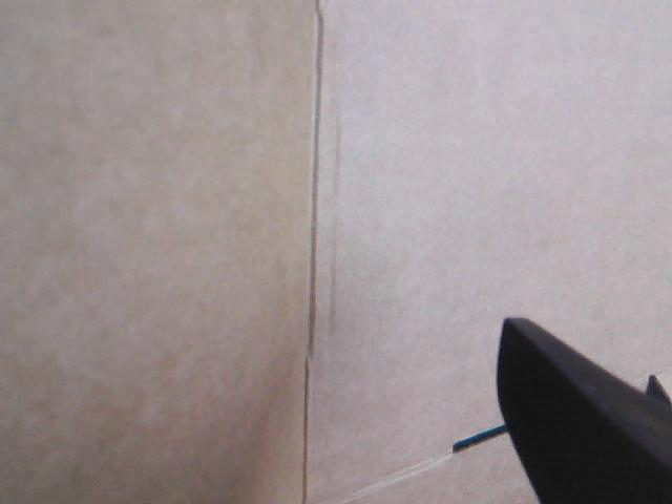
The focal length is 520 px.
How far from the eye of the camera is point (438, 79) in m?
0.159

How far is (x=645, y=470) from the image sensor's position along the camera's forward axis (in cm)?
6.7

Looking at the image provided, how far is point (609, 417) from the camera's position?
0.252 ft

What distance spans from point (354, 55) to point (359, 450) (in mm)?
126

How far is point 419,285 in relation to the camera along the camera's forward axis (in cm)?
17.3

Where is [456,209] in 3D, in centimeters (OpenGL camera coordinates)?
(4.2, 0.6, -17.4)

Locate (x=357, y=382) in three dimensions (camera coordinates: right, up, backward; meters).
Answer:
(0.008, -0.051, -0.169)

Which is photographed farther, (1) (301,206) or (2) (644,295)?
(2) (644,295)

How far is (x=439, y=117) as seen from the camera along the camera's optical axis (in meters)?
0.162

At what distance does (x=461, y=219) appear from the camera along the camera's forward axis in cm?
17.6

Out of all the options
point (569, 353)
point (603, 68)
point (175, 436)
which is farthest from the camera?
point (603, 68)

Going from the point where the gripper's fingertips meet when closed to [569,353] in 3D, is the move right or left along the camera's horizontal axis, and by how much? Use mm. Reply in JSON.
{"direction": "right", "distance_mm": 43}

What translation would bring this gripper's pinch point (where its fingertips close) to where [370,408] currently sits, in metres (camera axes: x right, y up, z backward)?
(0.011, -0.030, -0.054)

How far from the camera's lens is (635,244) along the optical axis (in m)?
0.231

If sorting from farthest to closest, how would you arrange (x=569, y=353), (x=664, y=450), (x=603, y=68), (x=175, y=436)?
(x=603, y=68) > (x=175, y=436) > (x=569, y=353) > (x=664, y=450)

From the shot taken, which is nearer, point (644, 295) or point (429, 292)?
point (429, 292)

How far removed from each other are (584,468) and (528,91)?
5.13 inches

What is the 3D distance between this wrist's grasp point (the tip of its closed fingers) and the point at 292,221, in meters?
0.042

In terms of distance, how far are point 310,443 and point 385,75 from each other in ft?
0.376

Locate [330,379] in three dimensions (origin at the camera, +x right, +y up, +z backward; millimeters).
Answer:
(-1, -48, -163)

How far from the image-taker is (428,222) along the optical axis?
6.67 inches

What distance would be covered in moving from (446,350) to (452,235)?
4.3 cm

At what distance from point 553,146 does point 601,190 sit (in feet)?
0.120

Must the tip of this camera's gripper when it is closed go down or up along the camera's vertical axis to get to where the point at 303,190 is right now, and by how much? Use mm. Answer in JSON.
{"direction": "up", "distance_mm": 41}

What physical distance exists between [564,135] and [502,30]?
0.050 meters

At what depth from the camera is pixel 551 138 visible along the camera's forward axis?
190 mm

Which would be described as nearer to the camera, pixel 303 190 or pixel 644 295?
pixel 303 190
